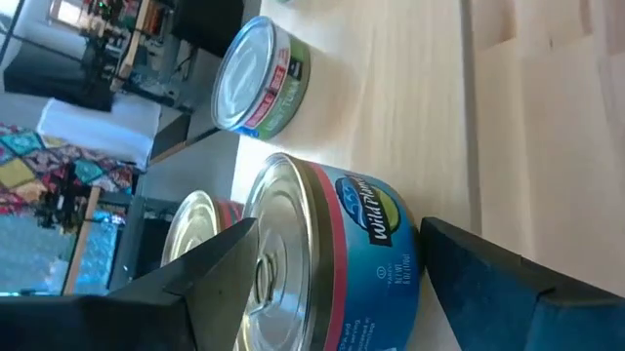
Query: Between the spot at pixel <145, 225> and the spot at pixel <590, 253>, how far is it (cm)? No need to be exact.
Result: 273 cm
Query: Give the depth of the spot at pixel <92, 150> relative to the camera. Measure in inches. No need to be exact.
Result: 164 in
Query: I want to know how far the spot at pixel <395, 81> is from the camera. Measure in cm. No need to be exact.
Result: 16 cm
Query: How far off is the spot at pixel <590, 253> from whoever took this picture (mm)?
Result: 199 mm
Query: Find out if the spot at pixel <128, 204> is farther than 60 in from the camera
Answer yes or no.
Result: Yes
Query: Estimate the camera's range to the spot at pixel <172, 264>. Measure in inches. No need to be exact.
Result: 3 in
